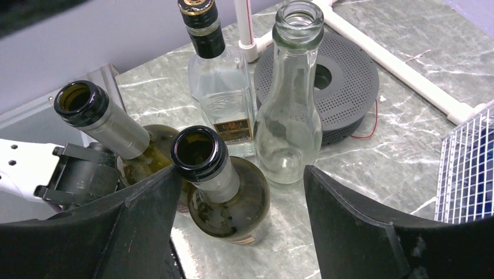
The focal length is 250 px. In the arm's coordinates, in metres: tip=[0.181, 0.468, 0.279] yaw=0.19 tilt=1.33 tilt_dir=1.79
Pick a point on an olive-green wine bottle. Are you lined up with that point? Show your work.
Olive-green wine bottle: pixel (86, 108)
Where the gripper would land, going straight down: (252, 195)
Offset right in the picture ~ -0.088 m
Offset up in the picture ~ 0.030 m
Picture right, in the arm's axes = (cos(yaw), sin(yaw)) = (cos(0.19), sin(0.19)) = (0.982, 0.189)
Picture up, in the arm's axes = (-sin(yaw), cos(yaw)) = (-0.189, 0.982)
Move = offset right * picture right + offset up * picture up = -0.088 * (0.982, 0.189) + 0.030 * (-0.189, 0.982) = (-0.092, 0.013) m
Goal = tip + move = (0.181, 0.468) + (-0.092, 0.013) = (0.089, 0.481) m
Distance to move = sqrt((-0.092)**2 + 0.013**2) = 0.093 m
Lined up (within 0.02 m)? 0.093 >= 0.02, so no
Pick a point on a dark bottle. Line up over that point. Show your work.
Dark bottle: pixel (229, 196)
Where the gripper would land, going straight down: (252, 195)
Offset right in the picture ~ -0.015 m
Offset up in the picture ~ -0.006 m
Picture right, in the arm's axes = (cos(yaw), sin(yaw)) = (cos(0.19), sin(0.19)) = (0.982, 0.189)
Picture up, in the arm's axes = (-sin(yaw), cos(yaw)) = (-0.189, 0.982)
Move = offset right * picture right + offset up * picture up = -0.015 * (0.982, 0.189) + (-0.006) * (-0.189, 0.982) = (-0.014, -0.009) m
Goal = tip + move = (0.181, 0.468) + (-0.014, -0.009) = (0.167, 0.459) m
Distance to move = sqrt((-0.014)**2 + (-0.009)**2) = 0.017 m
Lined up already (within 0.02 m)? 0.017 < 0.02, so yes
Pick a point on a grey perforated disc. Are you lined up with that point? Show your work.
Grey perforated disc: pixel (347, 78)
Where the gripper would land, going straight down: (252, 195)
Offset right in the picture ~ 0.137 m
Offset up in the picture ~ 0.217 m
Picture right, in the arm's axes = (cos(yaw), sin(yaw)) = (cos(0.19), sin(0.19)) = (0.982, 0.189)
Picture up, in the arm's axes = (-sin(yaw), cos(yaw)) = (-0.189, 0.982)
Move = offset right * picture right + offset up * picture up = 0.137 * (0.982, 0.189) + 0.217 * (-0.189, 0.982) = (0.094, 0.239) m
Goal = tip + move = (0.181, 0.468) + (0.094, 0.239) = (0.275, 0.707) m
Distance to move = sqrt(0.094**2 + 0.239**2) = 0.257 m
Lined up (within 0.02 m)? 0.257 >= 0.02, so no
